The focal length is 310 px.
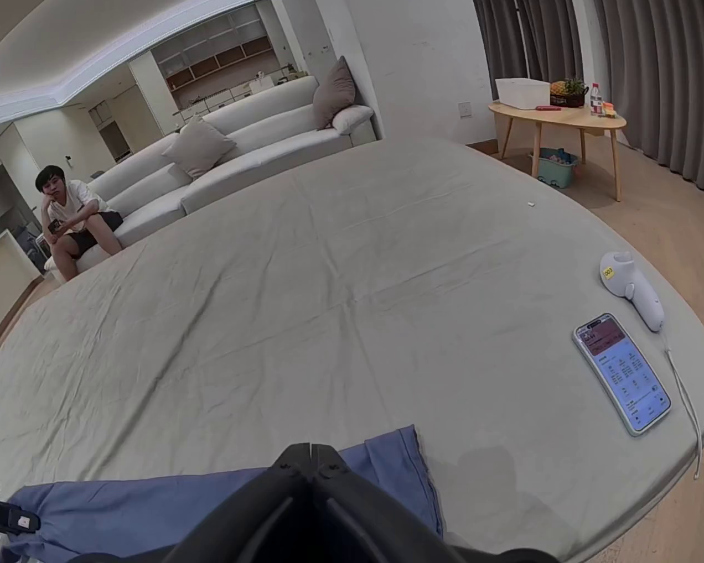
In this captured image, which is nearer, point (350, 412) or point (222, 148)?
point (350, 412)

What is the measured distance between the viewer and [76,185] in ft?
5.273

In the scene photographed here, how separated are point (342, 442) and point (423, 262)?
29.9 centimetres

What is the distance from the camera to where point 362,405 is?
0.329 m

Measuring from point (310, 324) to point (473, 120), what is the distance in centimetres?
199.6

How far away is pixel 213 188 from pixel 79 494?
73.49 inches

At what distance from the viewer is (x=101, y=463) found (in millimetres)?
307

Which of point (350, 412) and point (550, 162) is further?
point (550, 162)

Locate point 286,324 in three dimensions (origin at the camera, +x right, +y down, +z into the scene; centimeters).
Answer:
(-9.6, 6.3, 45.3)

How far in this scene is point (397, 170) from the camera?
80.9 centimetres

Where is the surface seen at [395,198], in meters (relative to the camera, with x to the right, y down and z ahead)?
(0.098, -0.183, 0.682)

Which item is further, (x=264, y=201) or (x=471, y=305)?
(x=264, y=201)

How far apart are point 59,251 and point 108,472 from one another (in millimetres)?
2241

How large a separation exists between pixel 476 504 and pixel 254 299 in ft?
1.451

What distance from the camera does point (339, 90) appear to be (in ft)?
5.854

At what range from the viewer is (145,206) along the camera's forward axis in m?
2.118

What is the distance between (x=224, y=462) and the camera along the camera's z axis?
29.9cm

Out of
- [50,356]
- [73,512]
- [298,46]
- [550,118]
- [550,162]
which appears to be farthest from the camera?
[298,46]

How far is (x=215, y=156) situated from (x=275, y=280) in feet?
6.536

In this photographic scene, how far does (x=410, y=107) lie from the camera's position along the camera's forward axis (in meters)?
1.716

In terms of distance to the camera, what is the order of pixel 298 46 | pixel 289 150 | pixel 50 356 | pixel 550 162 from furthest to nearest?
pixel 298 46, pixel 289 150, pixel 550 162, pixel 50 356

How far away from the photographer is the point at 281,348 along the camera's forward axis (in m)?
0.418

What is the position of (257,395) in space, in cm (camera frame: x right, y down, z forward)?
(-11.7, 14.3, 36.5)
